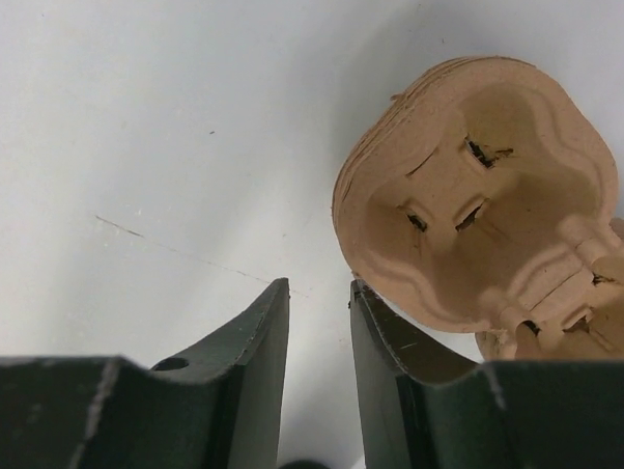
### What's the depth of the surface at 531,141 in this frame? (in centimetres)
Approximately 16.7 centimetres.

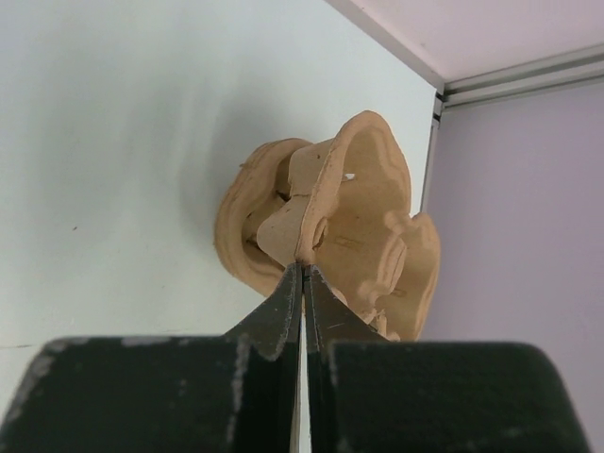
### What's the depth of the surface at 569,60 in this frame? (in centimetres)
Approximately 41.4 centimetres.

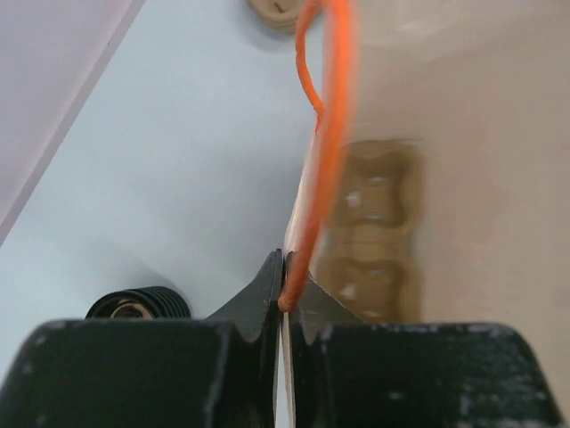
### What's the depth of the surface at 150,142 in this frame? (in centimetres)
Approximately 48.0 centimetres.

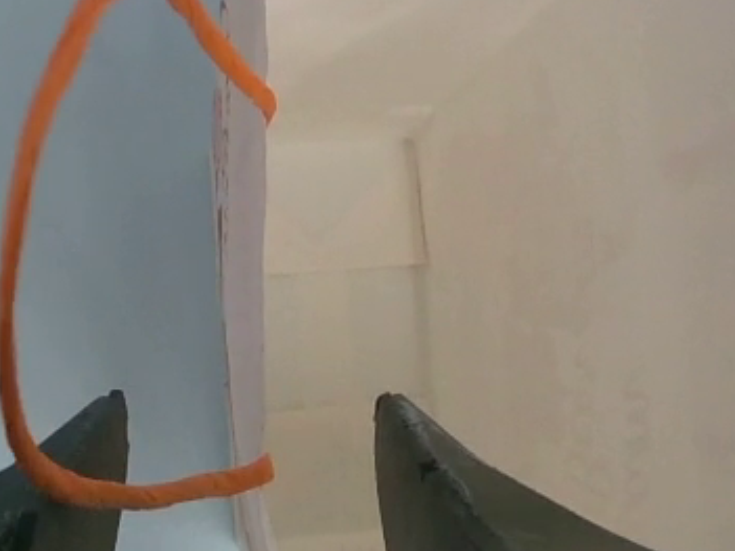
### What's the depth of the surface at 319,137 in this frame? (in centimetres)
Approximately 40.6 centimetres.

